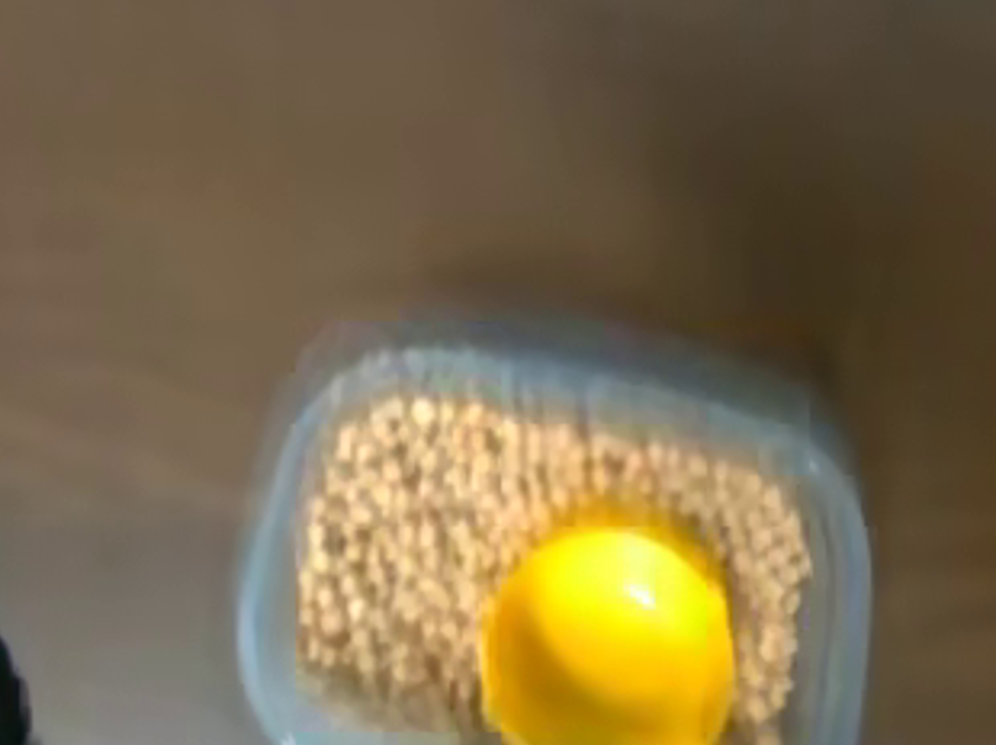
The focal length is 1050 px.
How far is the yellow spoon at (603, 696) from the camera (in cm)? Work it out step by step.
True size ≈ 6.4 cm
Edges: (483, 704), (730, 689)
Size in pixels = √((730 − 483)² + (704 − 689)²) = 247 px
Distance from the camera = focal length × true size / size in pixels = 1050 × 6.4 / 247 = 27.2 cm
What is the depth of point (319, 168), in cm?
38.5
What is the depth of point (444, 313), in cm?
36.9
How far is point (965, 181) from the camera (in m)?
0.388
